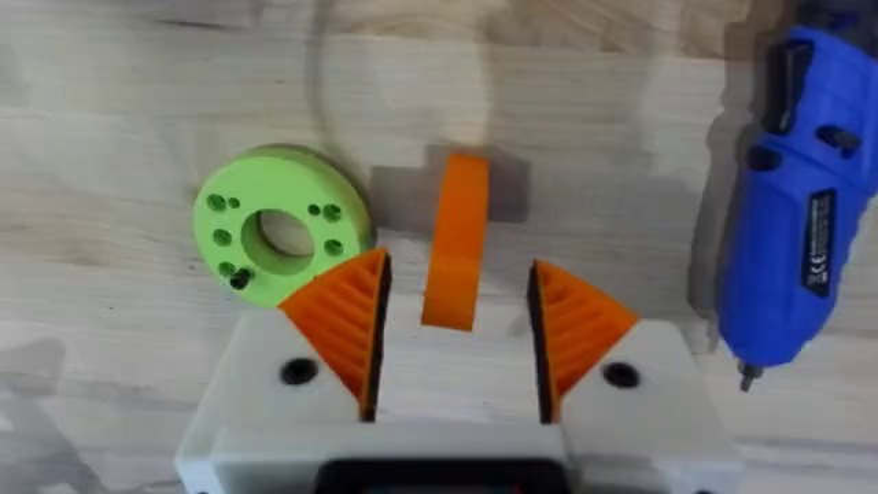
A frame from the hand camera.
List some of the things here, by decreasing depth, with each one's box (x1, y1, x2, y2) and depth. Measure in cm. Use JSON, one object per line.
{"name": "green plastic ring", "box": [193, 145, 372, 307], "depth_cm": 23.8}
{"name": "blue rotary tool", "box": [717, 0, 878, 391], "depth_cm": 19.8}
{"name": "orange plastic block", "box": [421, 154, 488, 331], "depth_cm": 18.8}

